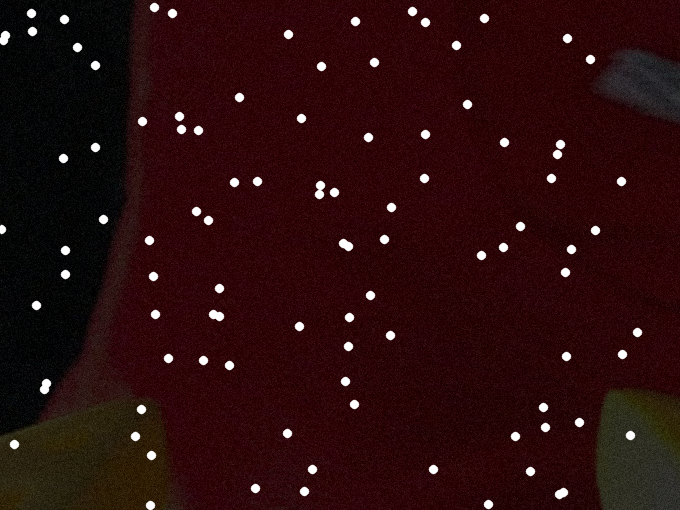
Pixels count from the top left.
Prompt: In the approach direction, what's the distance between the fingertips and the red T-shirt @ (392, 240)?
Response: approx. 8.4 centimeters

